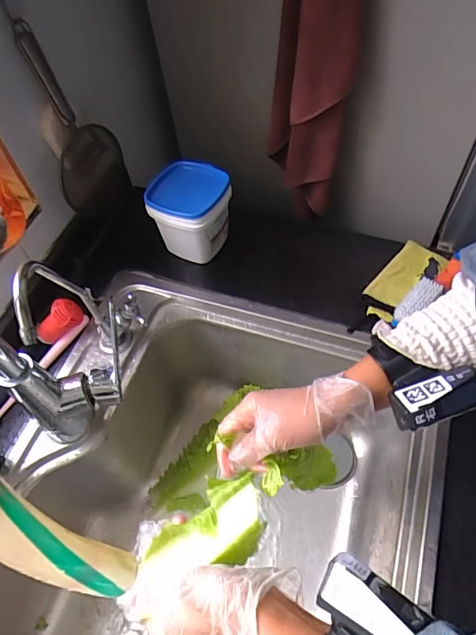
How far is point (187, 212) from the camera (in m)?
0.54
